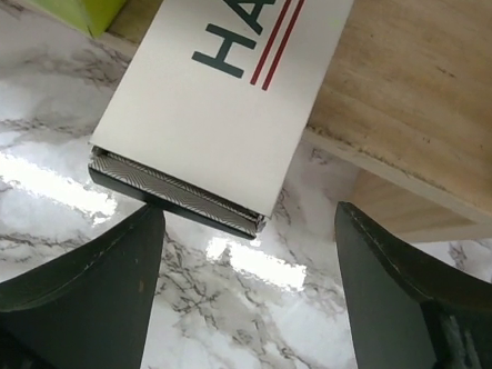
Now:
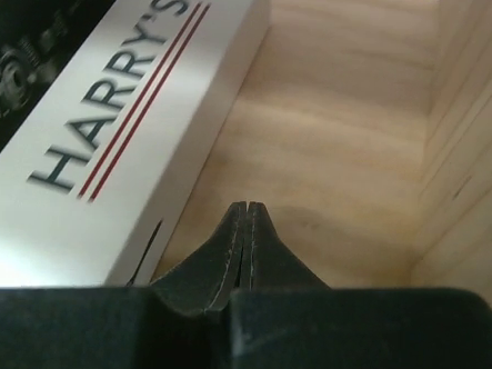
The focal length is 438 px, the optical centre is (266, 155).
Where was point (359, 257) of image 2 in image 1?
[485, 108]
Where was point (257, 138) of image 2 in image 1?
out of view
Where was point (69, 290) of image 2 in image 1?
on the gripper
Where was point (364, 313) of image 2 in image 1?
on the gripper
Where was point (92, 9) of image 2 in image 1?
out of view
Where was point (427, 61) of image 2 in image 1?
out of view
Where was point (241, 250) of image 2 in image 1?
on the gripper
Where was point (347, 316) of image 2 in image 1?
on the gripper
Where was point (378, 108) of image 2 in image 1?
out of view
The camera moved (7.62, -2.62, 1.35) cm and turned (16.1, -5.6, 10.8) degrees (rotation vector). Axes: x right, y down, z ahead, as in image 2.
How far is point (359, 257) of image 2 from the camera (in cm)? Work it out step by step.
In image 1: (485, 108)
Lens distortion: small
With the camera's turn undone = (485, 108) rotated by (-16.1, 5.6, -10.8) degrees = (539, 185)
Shift in x = 539 − 359 = 180 px
Pixels from centre = 539 − 266 = 273 px
Depth = (focal length × move right − pixels from centre × move ahead) / shift = (438 × 7.62 − 273 × 1.35) / 180 = (3337.56 − 368.55) / 180 = 2969.01 / 180 = 16.5 cm
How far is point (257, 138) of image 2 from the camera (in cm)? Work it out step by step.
In image 1: out of view, so can't triangulate
Depth by eye ≈ 18.9 cm
